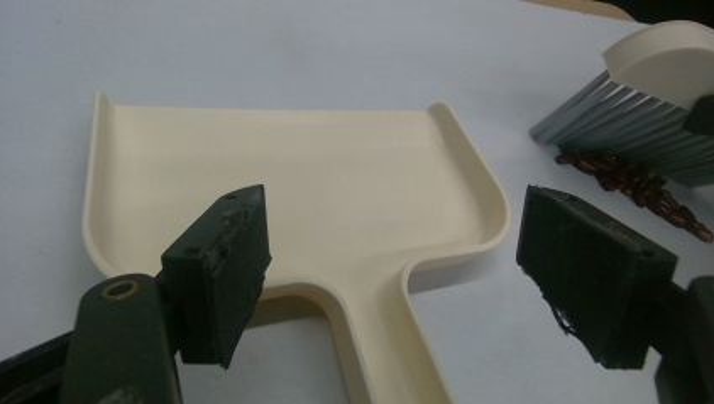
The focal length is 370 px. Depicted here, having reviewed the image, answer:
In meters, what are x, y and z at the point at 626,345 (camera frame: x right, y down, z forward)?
(0.052, 0.028, 0.070)

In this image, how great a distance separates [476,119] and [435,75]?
47 mm

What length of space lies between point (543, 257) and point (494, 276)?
87 mm

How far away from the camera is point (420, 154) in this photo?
207 mm

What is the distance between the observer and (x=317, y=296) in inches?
5.11

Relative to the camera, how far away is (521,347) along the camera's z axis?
15.5 cm

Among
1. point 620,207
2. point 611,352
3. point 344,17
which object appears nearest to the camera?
point 611,352

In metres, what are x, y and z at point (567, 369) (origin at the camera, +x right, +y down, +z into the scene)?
(0.089, 0.071, 0.155)

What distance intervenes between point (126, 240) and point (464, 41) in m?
0.296

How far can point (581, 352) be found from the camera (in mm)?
162

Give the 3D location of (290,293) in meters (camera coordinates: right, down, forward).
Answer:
(-0.023, 0.032, 0.128)

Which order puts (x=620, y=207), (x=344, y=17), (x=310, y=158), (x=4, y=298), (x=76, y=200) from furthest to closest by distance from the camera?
(x=344, y=17)
(x=620, y=207)
(x=310, y=158)
(x=76, y=200)
(x=4, y=298)

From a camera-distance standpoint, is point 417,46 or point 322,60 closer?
point 322,60

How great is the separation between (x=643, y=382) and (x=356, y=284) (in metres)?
0.136

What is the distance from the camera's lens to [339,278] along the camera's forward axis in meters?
0.149

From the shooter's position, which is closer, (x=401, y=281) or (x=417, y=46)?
(x=401, y=281)

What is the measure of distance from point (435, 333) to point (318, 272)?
0.053m

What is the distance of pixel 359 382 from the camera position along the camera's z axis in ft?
0.384

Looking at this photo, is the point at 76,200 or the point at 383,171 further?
the point at 383,171

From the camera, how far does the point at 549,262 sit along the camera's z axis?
89 millimetres

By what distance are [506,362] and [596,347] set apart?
84mm

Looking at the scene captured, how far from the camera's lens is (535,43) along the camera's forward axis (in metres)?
0.360

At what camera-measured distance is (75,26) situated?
19.2 cm
